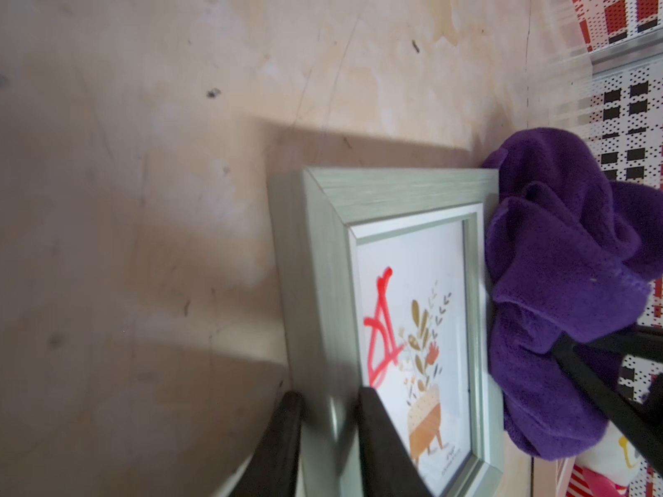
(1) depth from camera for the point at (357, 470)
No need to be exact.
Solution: 89 millimeters.
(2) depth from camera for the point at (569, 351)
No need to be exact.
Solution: 163 millimeters.
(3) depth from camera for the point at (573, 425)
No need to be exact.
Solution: 162 millimeters.
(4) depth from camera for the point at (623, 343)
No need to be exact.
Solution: 150 millimeters.
